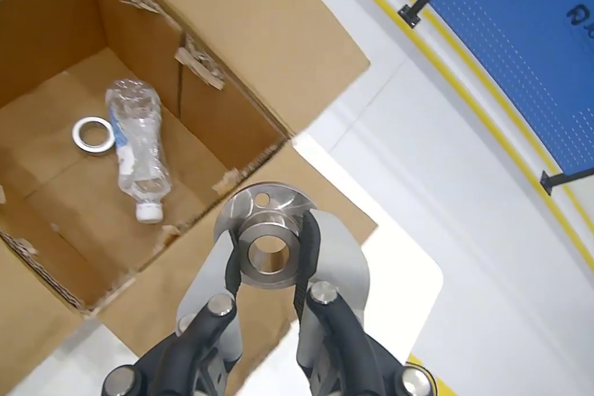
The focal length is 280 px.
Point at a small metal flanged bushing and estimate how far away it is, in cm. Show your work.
Location: (263, 214)
Edge pixels: (247, 283), (274, 182)
Apparent size = √((274 - 247)² + (283 - 182)²) = 105 px
Actual size ≈ 4.9 cm
Depth = focal length × actual size / apparent size = 280 × 4.9 / 105 = 13.1 cm
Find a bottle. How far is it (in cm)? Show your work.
Location: (132, 101)
Edge pixels: (129, 79), (151, 223)
Apparent size = √((151 - 129)² + (223 - 79)²) = 146 px
Actual size ≈ 18.5 cm
Depth = focal length × actual size / apparent size = 280 × 18.5 / 146 = 35.5 cm
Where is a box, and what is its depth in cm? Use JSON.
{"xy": [38, 13], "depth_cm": 27.7}
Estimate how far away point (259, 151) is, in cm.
32.8
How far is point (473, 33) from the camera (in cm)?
155.2
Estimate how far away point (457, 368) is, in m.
1.240
